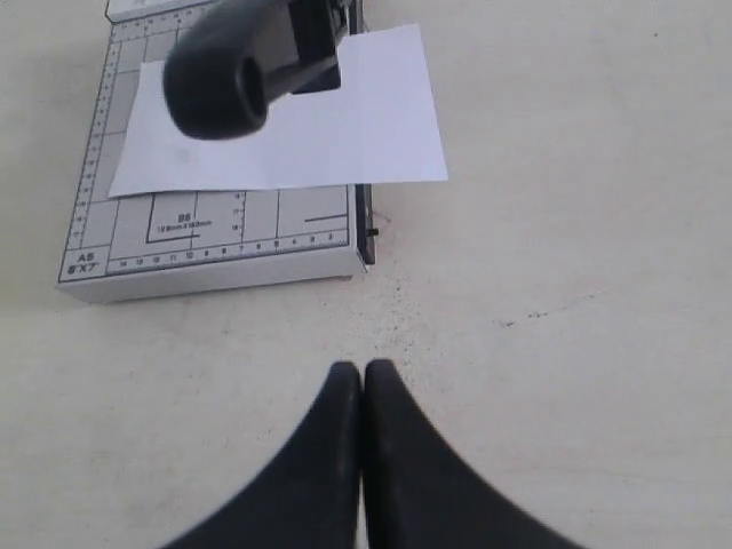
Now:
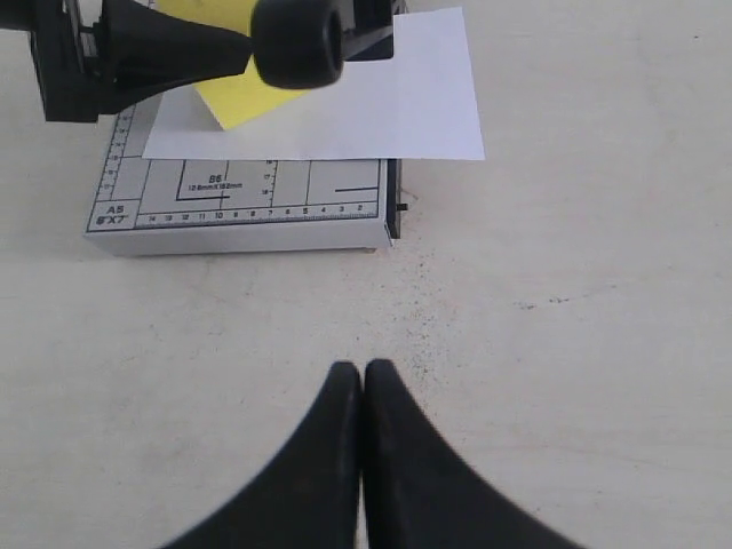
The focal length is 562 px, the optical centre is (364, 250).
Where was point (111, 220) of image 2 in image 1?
[82, 268]
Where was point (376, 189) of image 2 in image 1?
[346, 216]
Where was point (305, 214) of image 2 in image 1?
[277, 247]
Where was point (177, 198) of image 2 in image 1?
[147, 241]
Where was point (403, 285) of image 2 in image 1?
[381, 311]
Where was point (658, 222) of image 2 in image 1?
[631, 227]
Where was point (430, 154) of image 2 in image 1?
[397, 178]
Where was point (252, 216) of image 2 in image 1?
[223, 254]
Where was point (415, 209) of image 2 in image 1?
[389, 232]
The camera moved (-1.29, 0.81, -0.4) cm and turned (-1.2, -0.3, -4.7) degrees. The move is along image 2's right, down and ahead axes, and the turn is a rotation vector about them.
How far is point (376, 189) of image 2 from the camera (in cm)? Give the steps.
Match in image 1: (346, 216)
Lens distortion: small
Without the rotation = (346, 216) rotated by (1.2, 0.3, 4.7) degrees = (352, 203)
Parallax in x = 352 - 376 = -24 px
Pixels from centre = 352 - 364 = -12 px
Depth = (focal length * move right - pixels from centre * move ahead) / parallax = (562 * (-1.29) - (-12) * (-0.4)) / (-24) = (-724.98 - 4.8) / (-24) = -729.78 / (-24) = 30.4 cm
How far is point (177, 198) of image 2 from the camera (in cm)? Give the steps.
Match in image 1: (147, 241)
Lens distortion: small
Without the rotation = (147, 241) rotated by (1.2, 0.3, 4.7) degrees = (152, 212)
Parallax in x = 152 - 177 = -25 px
Pixels from centre = 152 - 364 = -212 px
Depth = (focal length * move right - pixels from centre * move ahead) / parallax = (562 * (-1.29) - (-212) * (-0.4)) / (-25) = (-724.98 - 84.8) / (-25) = -809.78 / (-25) = 32.4 cm
